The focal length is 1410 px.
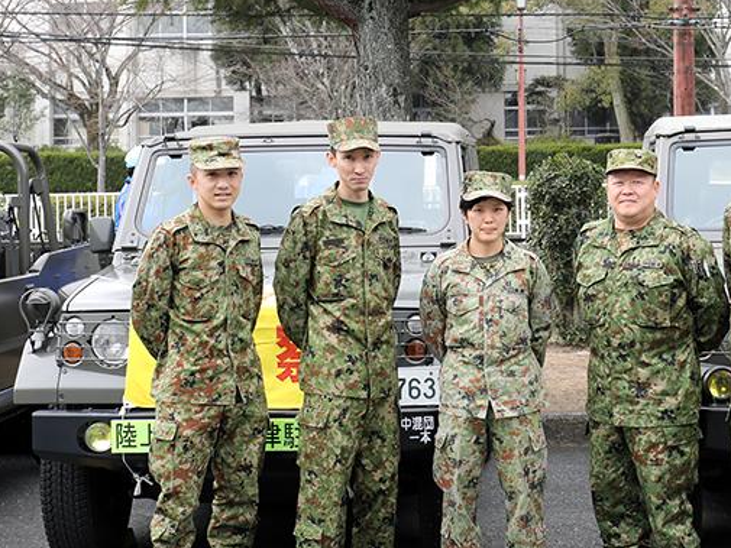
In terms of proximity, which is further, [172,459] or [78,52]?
[78,52]

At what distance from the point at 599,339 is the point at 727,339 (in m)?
0.76

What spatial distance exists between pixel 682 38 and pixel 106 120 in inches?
761

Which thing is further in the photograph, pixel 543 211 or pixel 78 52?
pixel 78 52

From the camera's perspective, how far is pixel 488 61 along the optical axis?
38452mm

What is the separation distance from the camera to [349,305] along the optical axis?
209 inches

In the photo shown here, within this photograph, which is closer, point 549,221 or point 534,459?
point 534,459

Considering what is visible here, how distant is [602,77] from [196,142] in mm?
33629

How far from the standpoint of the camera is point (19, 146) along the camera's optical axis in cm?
892

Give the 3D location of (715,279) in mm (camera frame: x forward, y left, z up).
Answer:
(5327, -1344, -24)

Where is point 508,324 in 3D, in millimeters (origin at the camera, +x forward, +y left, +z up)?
(5259, -536, -190)

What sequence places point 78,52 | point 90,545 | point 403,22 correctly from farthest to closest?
point 78,52 → point 403,22 → point 90,545

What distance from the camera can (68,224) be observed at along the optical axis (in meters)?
8.48

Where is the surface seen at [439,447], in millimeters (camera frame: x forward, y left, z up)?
(5356, -281, -655)

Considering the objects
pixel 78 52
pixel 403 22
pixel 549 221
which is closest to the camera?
pixel 549 221

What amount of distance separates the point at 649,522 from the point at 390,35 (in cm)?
842

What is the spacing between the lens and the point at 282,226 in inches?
269

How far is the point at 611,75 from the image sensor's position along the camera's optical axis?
124 feet

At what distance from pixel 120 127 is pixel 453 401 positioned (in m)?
34.3

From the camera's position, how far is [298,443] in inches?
217

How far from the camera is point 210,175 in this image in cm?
535

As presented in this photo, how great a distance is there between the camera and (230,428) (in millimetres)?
5355

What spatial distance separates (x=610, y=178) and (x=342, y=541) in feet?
5.67
